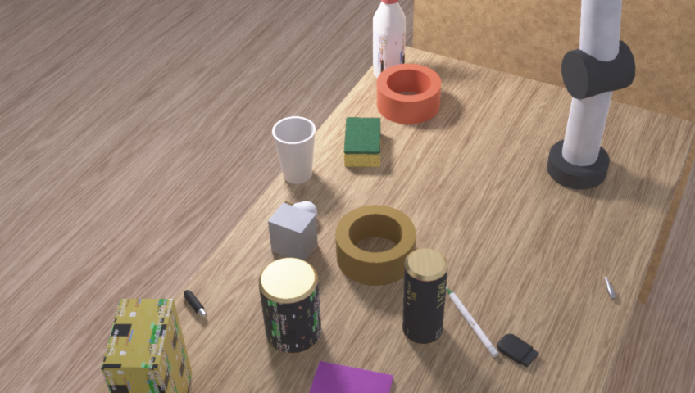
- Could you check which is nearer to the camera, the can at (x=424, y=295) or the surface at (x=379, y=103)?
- the can at (x=424, y=295)
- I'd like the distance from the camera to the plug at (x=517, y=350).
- roughly 43.4 inches
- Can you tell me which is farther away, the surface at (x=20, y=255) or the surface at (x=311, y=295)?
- the surface at (x=20, y=255)
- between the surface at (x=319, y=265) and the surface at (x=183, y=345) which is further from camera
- the surface at (x=319, y=265)
